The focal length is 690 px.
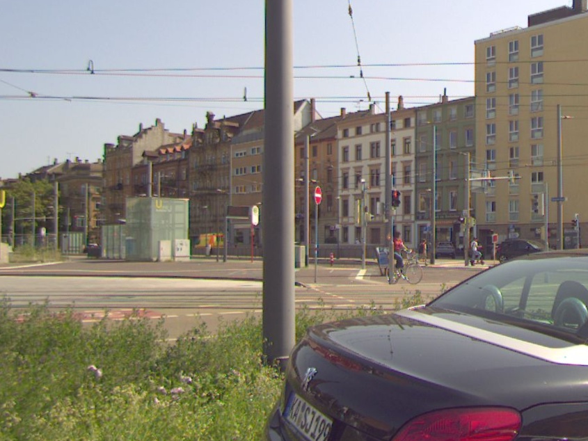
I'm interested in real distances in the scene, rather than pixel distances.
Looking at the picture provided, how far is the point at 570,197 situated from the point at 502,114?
11900mm

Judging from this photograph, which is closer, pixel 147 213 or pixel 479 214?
pixel 147 213

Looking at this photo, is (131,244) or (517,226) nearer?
(131,244)

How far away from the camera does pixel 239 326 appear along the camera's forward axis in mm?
7973

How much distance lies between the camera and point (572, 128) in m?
63.2

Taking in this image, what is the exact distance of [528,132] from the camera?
67986 millimetres

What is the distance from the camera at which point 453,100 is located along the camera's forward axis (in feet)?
249

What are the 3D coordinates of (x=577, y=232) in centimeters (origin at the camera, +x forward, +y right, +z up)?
(6266, 2734, -112)

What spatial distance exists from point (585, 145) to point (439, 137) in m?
19.0

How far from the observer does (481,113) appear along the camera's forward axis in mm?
72239

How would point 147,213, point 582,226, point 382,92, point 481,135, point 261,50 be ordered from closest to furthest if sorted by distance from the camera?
point 261,50
point 382,92
point 147,213
point 582,226
point 481,135

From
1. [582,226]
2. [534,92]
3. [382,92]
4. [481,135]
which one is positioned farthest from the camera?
[481,135]

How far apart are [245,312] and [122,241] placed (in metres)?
44.5

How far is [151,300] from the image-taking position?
16.4 metres

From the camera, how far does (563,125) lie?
64.0 m

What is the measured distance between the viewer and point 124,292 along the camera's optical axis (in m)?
18.9

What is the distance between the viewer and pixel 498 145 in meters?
70.4

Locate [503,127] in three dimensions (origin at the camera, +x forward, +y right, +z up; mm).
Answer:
(69995, 22060, 9517)

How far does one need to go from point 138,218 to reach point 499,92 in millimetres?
40461

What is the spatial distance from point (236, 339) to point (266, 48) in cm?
310

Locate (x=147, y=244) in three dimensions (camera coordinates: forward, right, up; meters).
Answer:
(48.41, -9.56, -1.55)

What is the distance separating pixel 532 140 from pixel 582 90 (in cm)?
706
